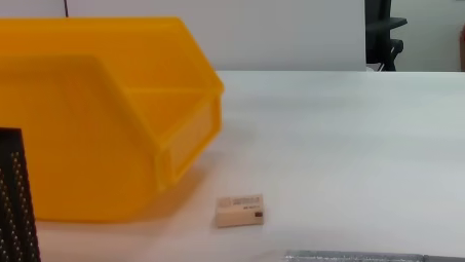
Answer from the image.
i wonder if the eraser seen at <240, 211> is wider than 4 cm No
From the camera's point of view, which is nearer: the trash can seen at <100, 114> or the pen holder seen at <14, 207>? The pen holder
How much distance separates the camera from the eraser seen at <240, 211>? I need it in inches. 16.2 in
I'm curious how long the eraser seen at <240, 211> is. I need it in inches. 1.2 in
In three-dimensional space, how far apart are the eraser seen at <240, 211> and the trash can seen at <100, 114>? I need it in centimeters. 11.0 cm
